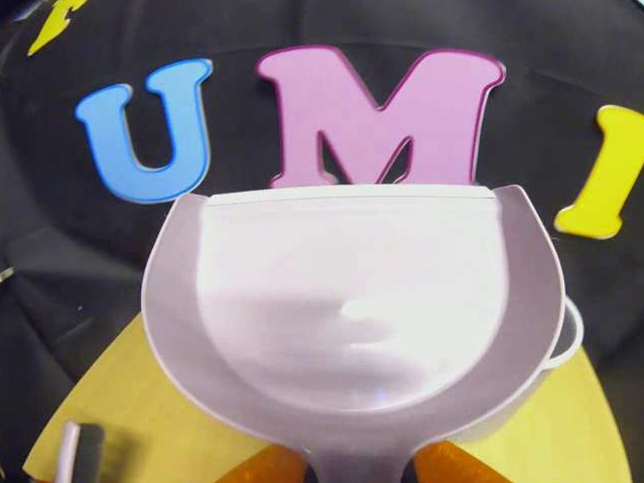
How far off is the point at (404, 76) from the point at (326, 192)? In meters, please. Roughly is fine.
0.14

Tell me which of the point at (424, 108) and the point at (326, 192) is more distant from the lens.
point at (424, 108)

Give the 3D distance separating the point at (367, 81) and the point at (424, 108). In meters, please. Roughly is fine.
0.05

